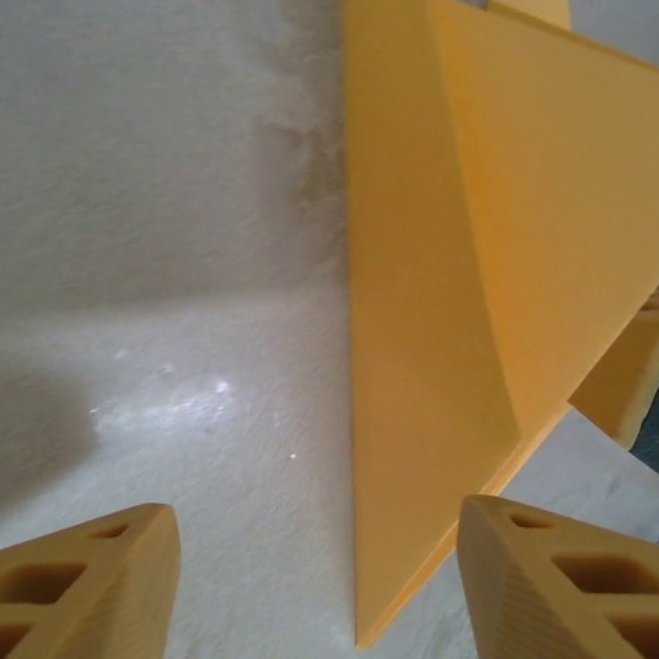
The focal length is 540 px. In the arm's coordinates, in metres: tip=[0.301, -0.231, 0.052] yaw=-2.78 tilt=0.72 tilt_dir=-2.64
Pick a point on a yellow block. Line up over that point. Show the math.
Yellow block: at (536, 172)
Going straight down, the gripper lands at: (207, 435)
Error right in the picture ≈ 0.054 m
Error up in the picture ≈ 0.056 m
Picture right, in the arm's axes = (cos(yaw), sin(yaw)) = (cos(-2.78), sin(-2.78)) = (-0.935, -0.354)
Picture up, in the arm's axes = (-sin(yaw), cos(yaw)) = (0.354, -0.935)
Move = error right × picture right + error up × picture up = 0.054 × (-0.935, -0.354) + 0.056 × (0.354, -0.935) = (-0.031, -0.071) m
Goal = tip + move = (0.301, -0.231) + (-0.031, -0.071) = (0.270, -0.302) m
Length of the move = √((-0.031)² + (-0.071)²) = 0.077 m
Lined up already (within 0.02 m)? 0.077 ≥ 0.02, so no
